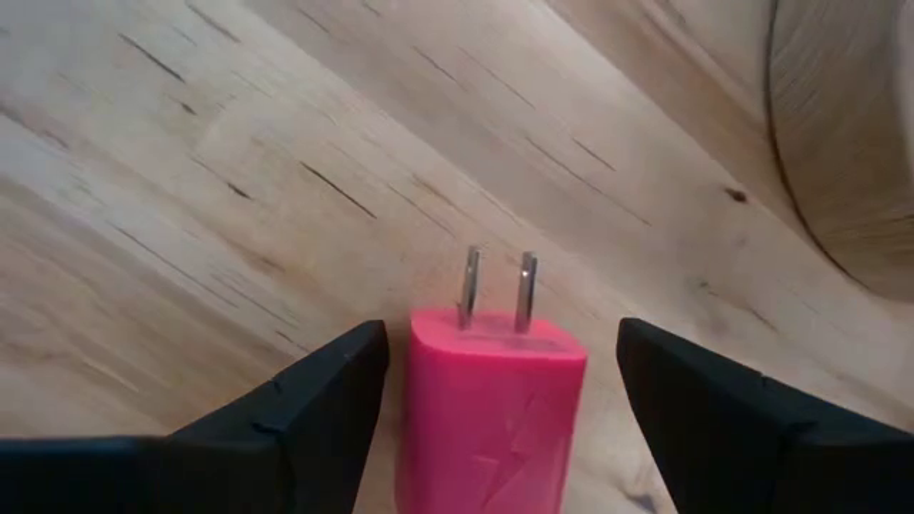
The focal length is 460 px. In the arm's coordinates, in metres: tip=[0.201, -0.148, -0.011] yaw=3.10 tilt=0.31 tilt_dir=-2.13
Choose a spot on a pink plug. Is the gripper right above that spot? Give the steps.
Pink plug: pixel (491, 407)
Spot straight below the gripper: (511, 335)
Error right in the image ~ -0.011 m
Error up in the image ~ -0.007 m
Image right, in the arm's axes = (cos(yaw), sin(yaw)) = (cos(3.10), sin(3.10)) = (-0.999, 0.042)
Image up, in the arm's axes = (-sin(yaw), cos(yaw)) = (-0.042, -0.999)
Move = error right * image right + error up * image up = -0.011 * (-0.999, 0.042) + (-0.007) * (-0.042, -0.999) = (0.011, 0.007) m
New position = tip + move = (0.201, -0.148) + (0.011, 0.007) = (0.212, -0.141) m
Distance to move = sqrt(0.011**2 + 0.007**2) = 0.013 m
Lined up (within 0.02 m)? 0.013 < 0.02, so yes
